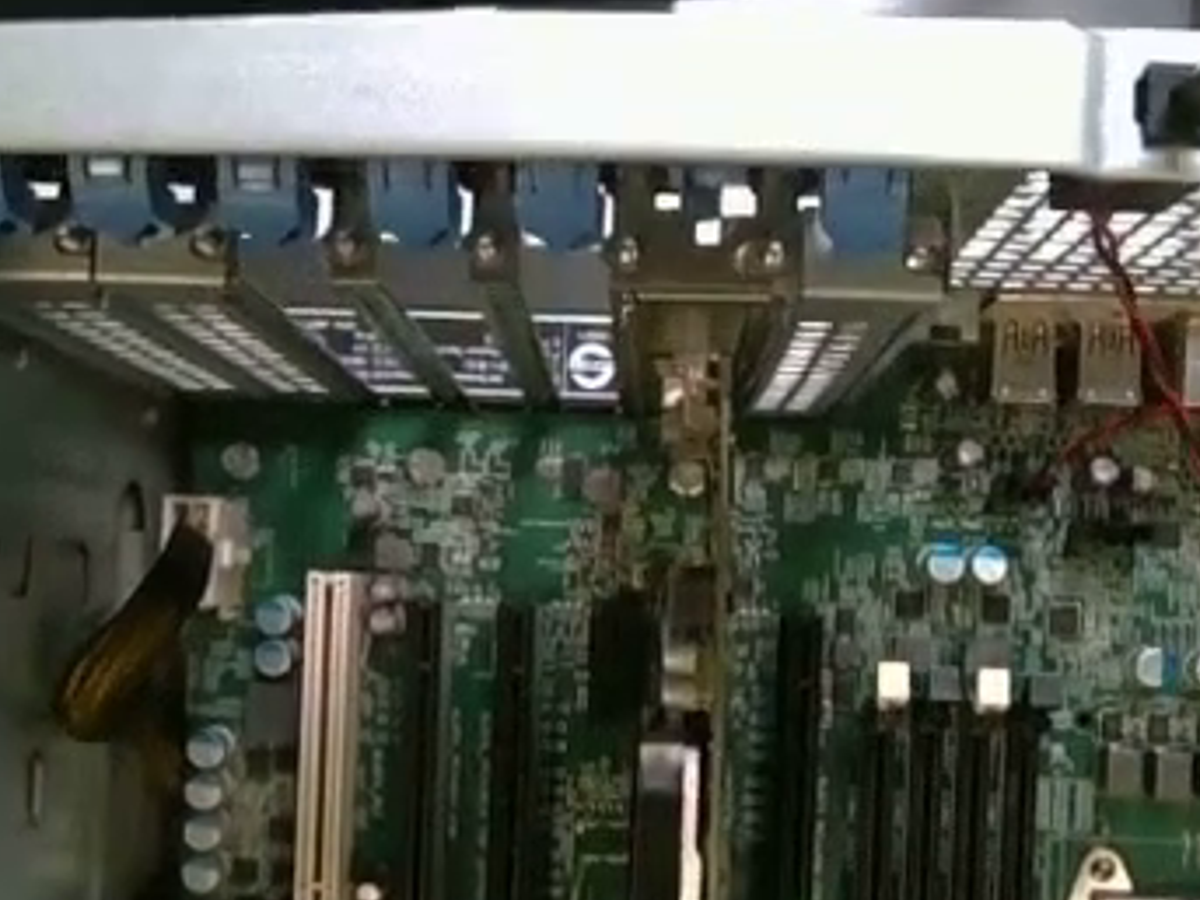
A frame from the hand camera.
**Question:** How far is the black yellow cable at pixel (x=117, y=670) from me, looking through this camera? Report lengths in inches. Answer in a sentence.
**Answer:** Judging by eye, the black yellow cable at pixel (x=117, y=670) is 9.5 inches from the camera.

